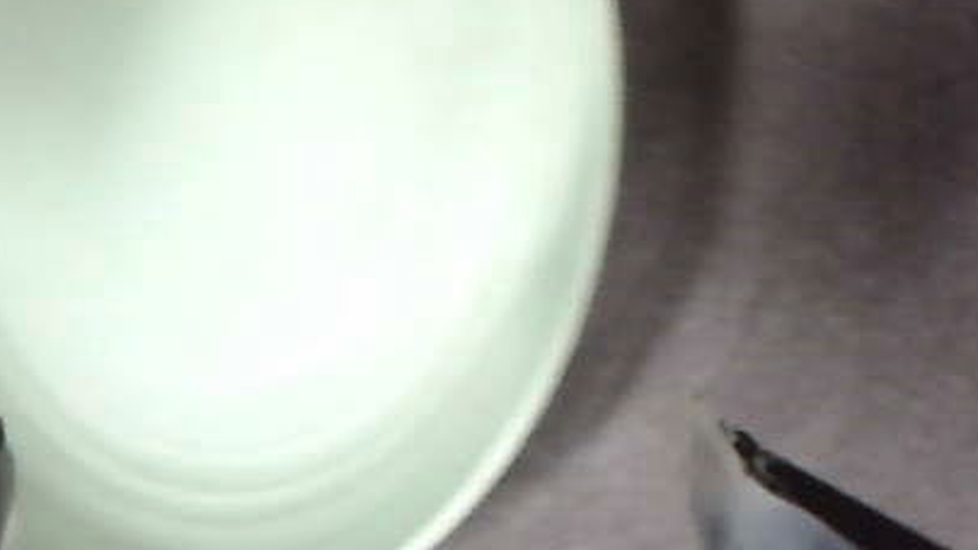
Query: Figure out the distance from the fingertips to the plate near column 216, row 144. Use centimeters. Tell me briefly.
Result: The plate sits 10.8 cm from the gripper's fingertips.
